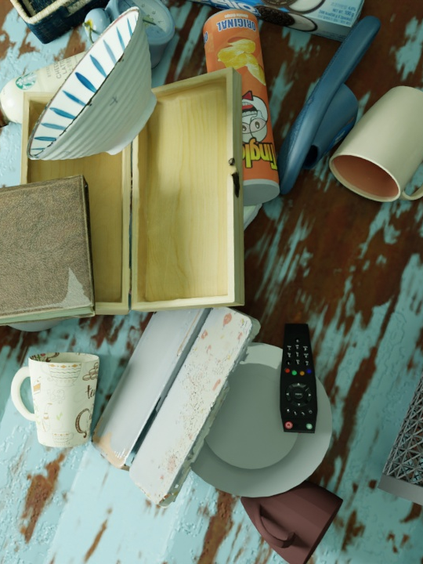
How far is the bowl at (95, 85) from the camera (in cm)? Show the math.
Edges: (139, 9), (28, 158)
Physical size across the view ≈ 18.4 cm
Size in the image = √((139 − 28)² + (158 − 9)²) = 186 px
Focal length ≈ 720 px
Distance = focal length × physical size ÷ size in the image = 720 × 18.4 ÷ 186 = 71.2 cm
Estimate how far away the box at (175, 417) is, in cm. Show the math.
Edges: (227, 307), (137, 487)
Physical size across the view ≈ 21.9 cm
Size in the image = √((227 − 137)² + (487 − 307)²) = 201 px
Distance = focal length × physical size ÷ size in the image = 720 × 21.9 ÷ 201 = 78.4 cm
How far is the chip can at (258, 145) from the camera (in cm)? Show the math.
Edges: (227, 9), (254, 205)
Physical size across the view ≈ 21.9 cm
Size in the image = √((254 − 227)² + (205 − 9)²) = 198 px
Distance = focal length × physical size ÷ size in the image = 720 × 21.9 ÷ 198 = 79.6 cm
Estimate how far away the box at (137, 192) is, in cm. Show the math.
Edges: (159, 86), (159, 310)
Physical size across the view ≈ 24.4 cm
Size in the image = 310 − 86 = 224 px
Distance = focal length × physical size ÷ size in the image = 720 × 24.4 ÷ 224 = 78.4 cm
